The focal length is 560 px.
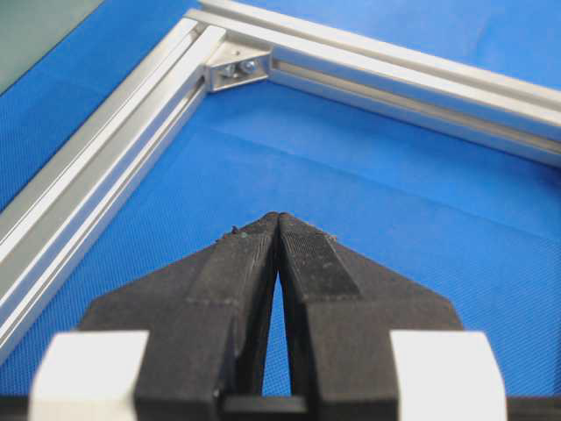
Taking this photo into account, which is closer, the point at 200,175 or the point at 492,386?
the point at 492,386

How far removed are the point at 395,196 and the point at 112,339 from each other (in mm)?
228

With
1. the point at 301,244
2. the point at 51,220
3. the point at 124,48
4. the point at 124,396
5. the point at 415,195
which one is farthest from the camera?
the point at 124,48

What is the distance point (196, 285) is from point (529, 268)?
214 millimetres

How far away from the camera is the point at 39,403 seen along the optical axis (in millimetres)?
63

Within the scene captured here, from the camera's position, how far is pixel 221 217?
26.9 cm

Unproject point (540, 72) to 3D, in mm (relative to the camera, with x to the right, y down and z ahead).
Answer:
(171, -85, 353)

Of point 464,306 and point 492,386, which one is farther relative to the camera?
point 464,306

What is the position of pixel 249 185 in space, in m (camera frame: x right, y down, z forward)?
(-0.011, -0.011, 0.282)

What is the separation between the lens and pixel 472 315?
0.24 meters

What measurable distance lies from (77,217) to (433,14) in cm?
28.5

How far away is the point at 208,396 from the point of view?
0.06 metres

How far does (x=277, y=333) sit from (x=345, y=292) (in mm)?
151

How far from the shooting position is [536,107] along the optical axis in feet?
0.91

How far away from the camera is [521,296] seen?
24.7cm

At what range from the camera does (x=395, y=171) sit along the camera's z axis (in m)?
0.29

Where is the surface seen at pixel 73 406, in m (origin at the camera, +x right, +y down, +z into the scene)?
(-0.022, 0.022, 0.063)

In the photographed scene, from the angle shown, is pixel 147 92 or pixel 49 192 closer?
pixel 49 192

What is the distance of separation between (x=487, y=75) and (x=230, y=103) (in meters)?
0.14

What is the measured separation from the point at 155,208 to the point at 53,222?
1.96 inches

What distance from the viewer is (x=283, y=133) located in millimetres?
306

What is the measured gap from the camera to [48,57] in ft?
1.12

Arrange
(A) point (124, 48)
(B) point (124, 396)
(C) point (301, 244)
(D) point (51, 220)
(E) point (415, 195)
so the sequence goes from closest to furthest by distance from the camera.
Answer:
(B) point (124, 396) < (C) point (301, 244) < (D) point (51, 220) < (E) point (415, 195) < (A) point (124, 48)
